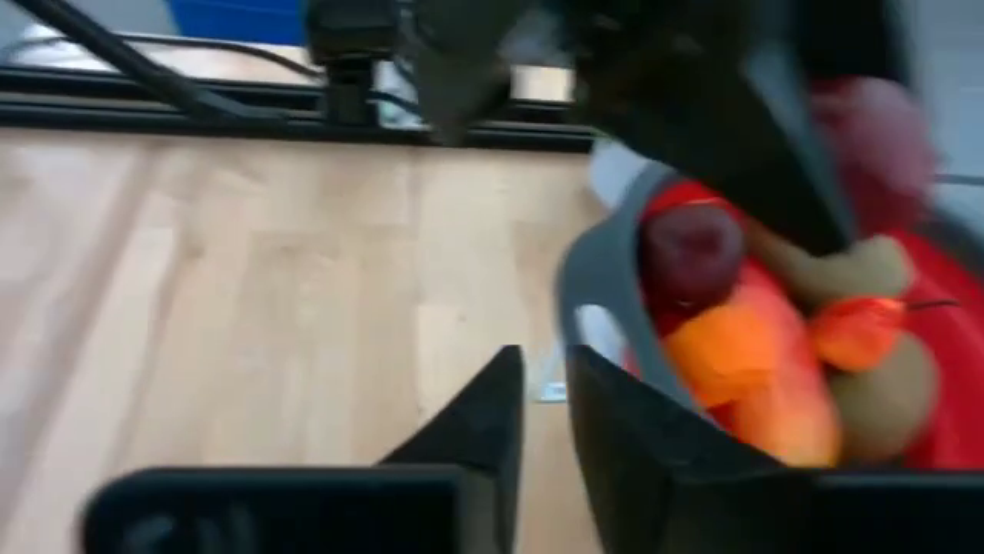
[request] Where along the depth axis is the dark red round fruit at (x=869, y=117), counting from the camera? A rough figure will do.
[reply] That's 0.12m.
